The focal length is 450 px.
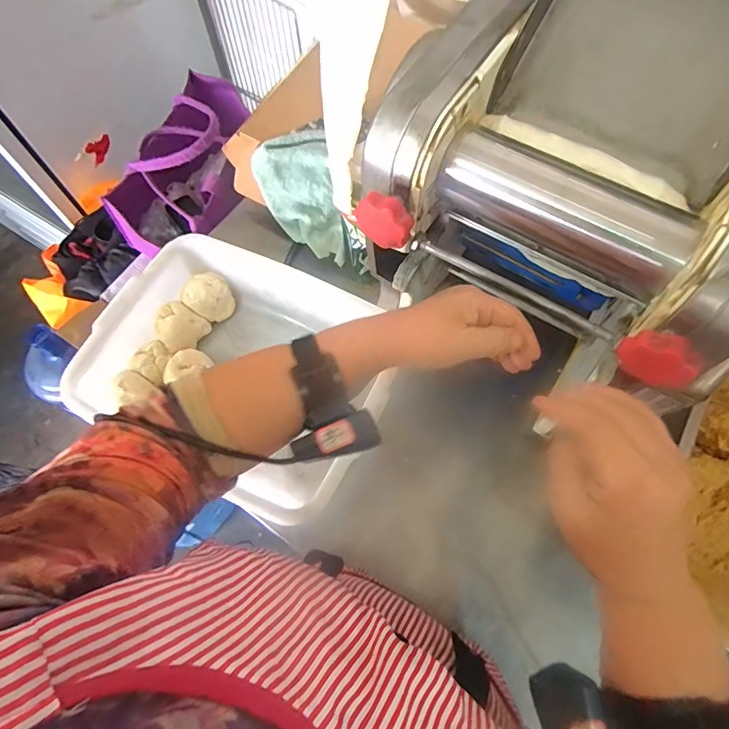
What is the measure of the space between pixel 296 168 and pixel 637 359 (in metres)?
0.504

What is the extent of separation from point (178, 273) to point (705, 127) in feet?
1.886

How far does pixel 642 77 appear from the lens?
1.147 feet

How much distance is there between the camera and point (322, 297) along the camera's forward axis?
63.0 cm

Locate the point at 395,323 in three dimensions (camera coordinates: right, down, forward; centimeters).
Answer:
(2.4, -3.1, 35.0)

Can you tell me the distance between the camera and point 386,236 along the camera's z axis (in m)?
0.339

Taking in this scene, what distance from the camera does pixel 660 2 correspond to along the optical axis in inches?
13.66

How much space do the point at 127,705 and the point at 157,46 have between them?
4.277 feet

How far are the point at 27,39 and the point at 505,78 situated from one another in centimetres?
98.2

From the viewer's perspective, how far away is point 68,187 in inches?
38.73

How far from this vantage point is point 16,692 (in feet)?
0.527

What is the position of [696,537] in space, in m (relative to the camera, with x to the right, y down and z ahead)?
(0.375, 0.195, 0.513)

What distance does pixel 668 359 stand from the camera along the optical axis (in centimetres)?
27.6

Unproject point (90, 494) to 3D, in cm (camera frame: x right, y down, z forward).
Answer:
(-15.6, 7.4, 25.8)

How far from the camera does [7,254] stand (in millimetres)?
1631

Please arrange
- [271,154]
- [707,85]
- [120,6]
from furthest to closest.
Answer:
[120,6]
[271,154]
[707,85]

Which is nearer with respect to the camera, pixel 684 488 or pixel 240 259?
pixel 684 488

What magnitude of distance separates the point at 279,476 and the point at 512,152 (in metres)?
0.424

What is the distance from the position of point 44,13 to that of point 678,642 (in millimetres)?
1274

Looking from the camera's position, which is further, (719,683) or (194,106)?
(194,106)

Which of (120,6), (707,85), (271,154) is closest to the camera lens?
(707,85)

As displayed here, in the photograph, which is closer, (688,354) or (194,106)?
(688,354)

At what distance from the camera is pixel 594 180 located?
0.336 m
